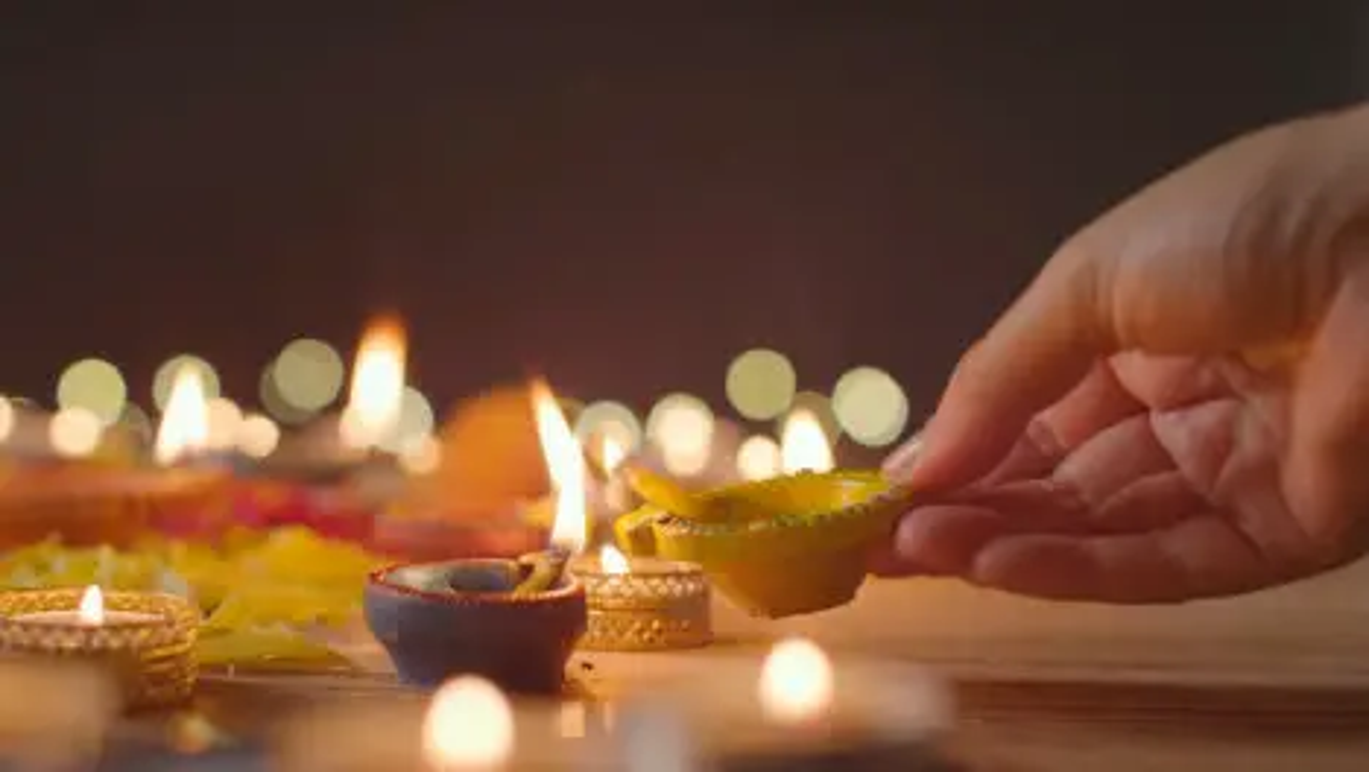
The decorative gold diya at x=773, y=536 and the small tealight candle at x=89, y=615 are 18.8 cm apart.
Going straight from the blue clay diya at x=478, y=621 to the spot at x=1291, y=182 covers 31.8 cm.
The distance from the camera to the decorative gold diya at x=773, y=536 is 78.2 cm.
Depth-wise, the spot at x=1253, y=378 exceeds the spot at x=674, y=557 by 13.8 cm.
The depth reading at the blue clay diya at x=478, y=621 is 71.3 cm.
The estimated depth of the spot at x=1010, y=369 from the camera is 90.9 cm.
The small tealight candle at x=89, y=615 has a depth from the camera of 72.2 cm.
